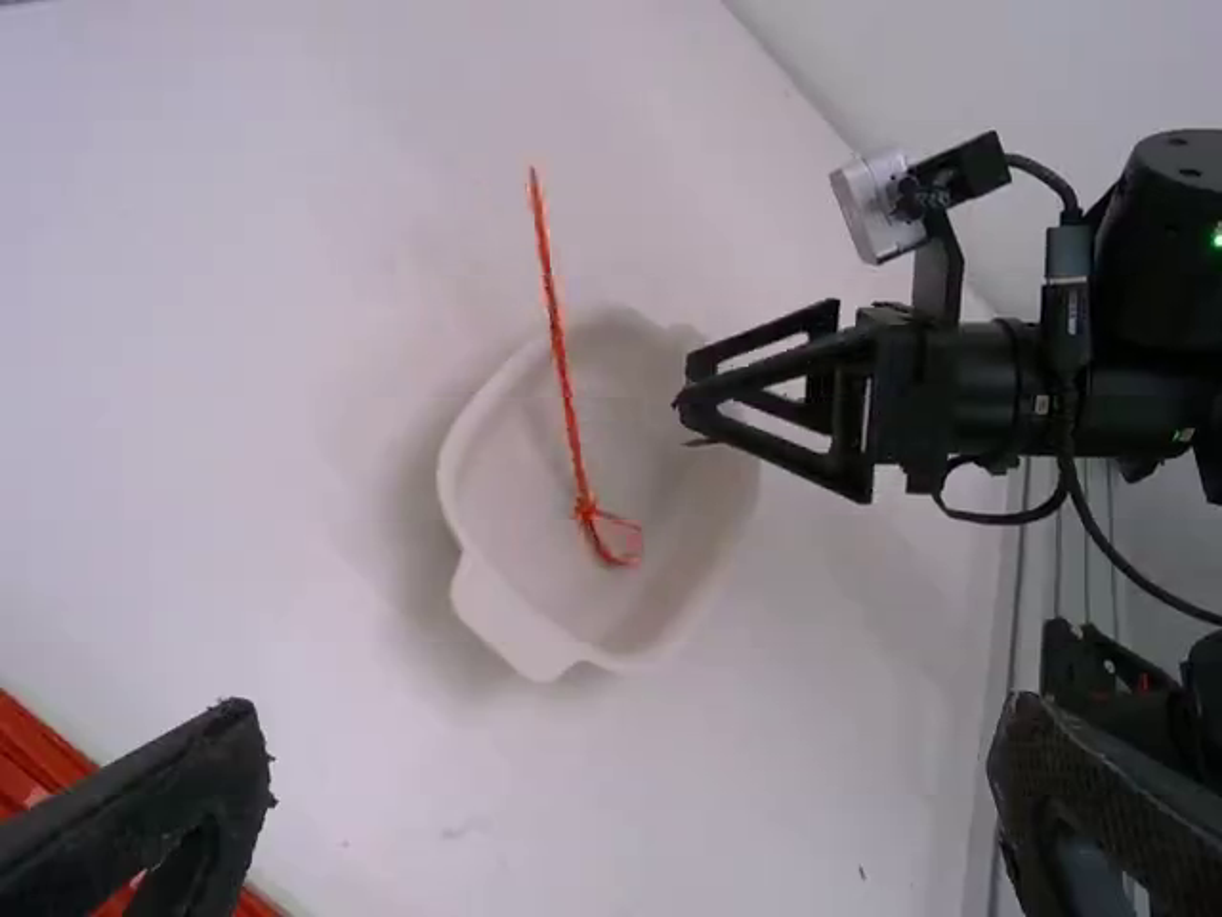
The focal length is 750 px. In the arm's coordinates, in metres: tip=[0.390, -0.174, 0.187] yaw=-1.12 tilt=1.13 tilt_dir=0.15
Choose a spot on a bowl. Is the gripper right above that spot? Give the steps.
Bowl: pixel (506, 631)
Spot straight below the gripper: (290, 872)
Offset right in the picture ~ 0.055 m
Offset up in the picture ~ 0.083 m
Picture right, in the arm's axes = (cos(yaw), sin(yaw)) = (cos(-1.12), sin(-1.12)) = (0.436, -0.900)
Picture up, in the arm's axes = (-sin(yaw), cos(yaw)) = (0.900, 0.436)
Move = offset right * picture right + offset up * picture up = 0.055 * (0.436, -0.900) + 0.083 * (0.900, 0.436) = (0.099, -0.013) m
Goal = tip + move = (0.390, -0.174) + (0.099, -0.013) = (0.489, -0.187) m
Distance to move = sqrt(0.099**2 + (-0.013)**2) = 0.100 m
Lined up (within 0.02 m)? 0.100 >= 0.02, so no
